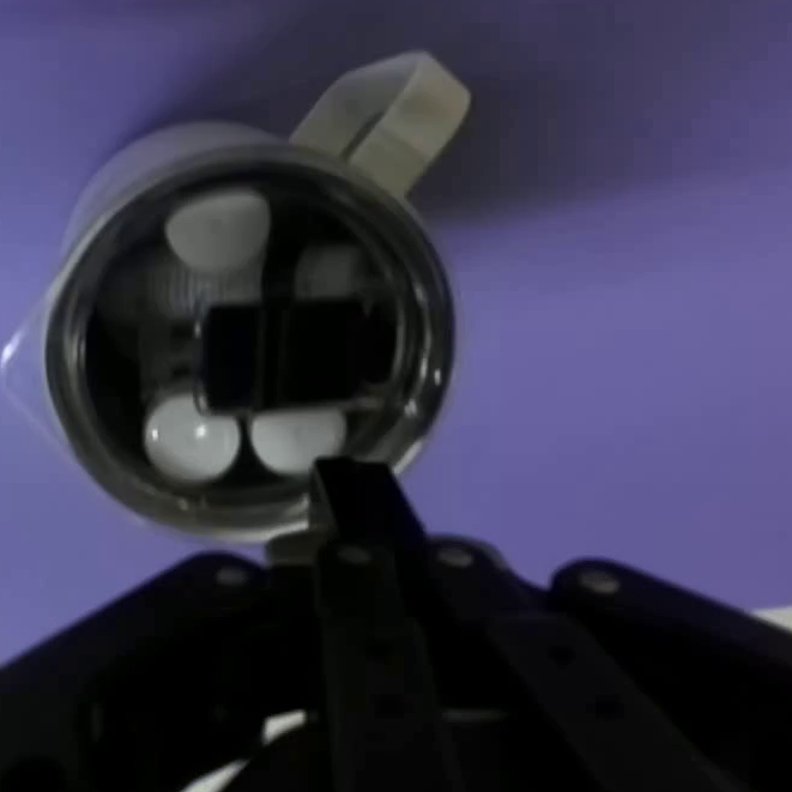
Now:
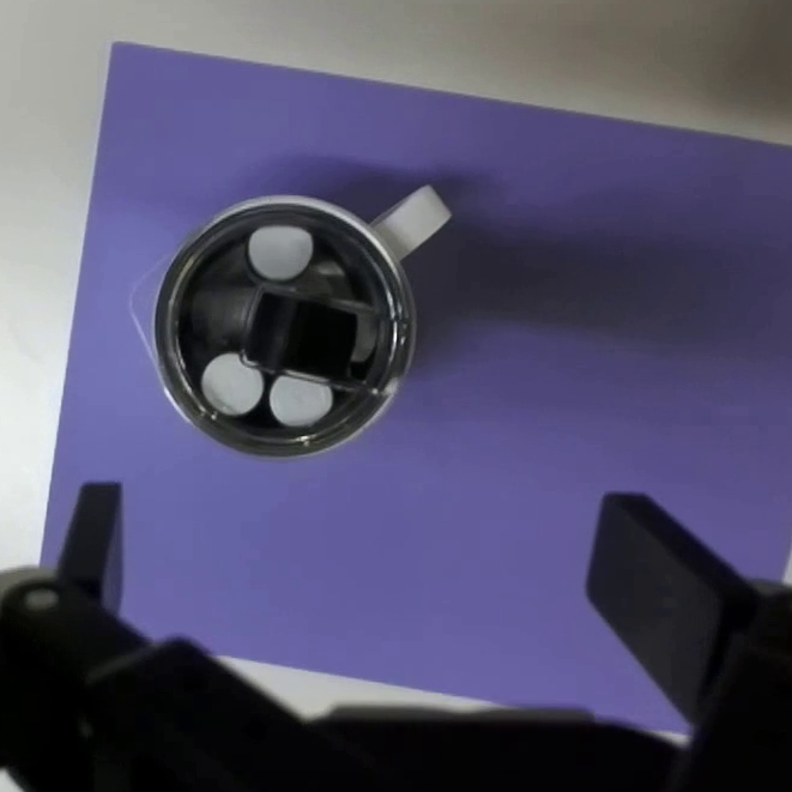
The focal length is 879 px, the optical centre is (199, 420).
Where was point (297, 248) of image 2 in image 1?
[246, 223]
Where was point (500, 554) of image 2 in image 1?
[553, 474]
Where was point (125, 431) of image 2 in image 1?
[51, 454]
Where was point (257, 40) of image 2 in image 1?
out of view
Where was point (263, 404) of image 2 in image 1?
[244, 453]
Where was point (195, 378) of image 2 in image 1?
[132, 444]
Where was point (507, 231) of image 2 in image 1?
[508, 58]
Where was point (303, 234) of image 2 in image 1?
[250, 201]
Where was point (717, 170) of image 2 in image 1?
out of view
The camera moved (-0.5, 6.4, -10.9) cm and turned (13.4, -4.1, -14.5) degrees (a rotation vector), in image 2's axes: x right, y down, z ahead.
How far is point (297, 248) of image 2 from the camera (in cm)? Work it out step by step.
In image 1: (246, 223)
Lens distortion: small
Corrected for the turn = (246, 223) rotated by (-13.4, 4.1, 14.5) degrees = (329, 455)
Parallax in y = 455 - 248 = 207 px
Pixels from centre = 455 - 420 = 35 px
Depth = (focal length * move down - pixels from centre * move ahead) / parallax = (879 * 6.4 - 35 * (-10.9)) / 207 = (5625.6 - (-381.5)) / 207 = 6007.1 / 207 = 29.0 cm
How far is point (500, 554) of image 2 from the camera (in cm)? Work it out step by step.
In image 1: (553, 474)
Lens distortion: small
Corrected for the turn = (553, 474) rotated by (-13.4, 4.1, 14.5) degrees = (596, 796)
Parallax in y = 796 - 554 = 242 px
Pixels from centre = 796 - 420 = 376 px
Depth = (focal length * move down - pixels from centre * move ahead) / parallax = (879 * 6.4 - 376 * (-10.9)) / 242 = (5625.6 - (-4098.4)) / 242 = 9724 / 242 = 40.2 cm
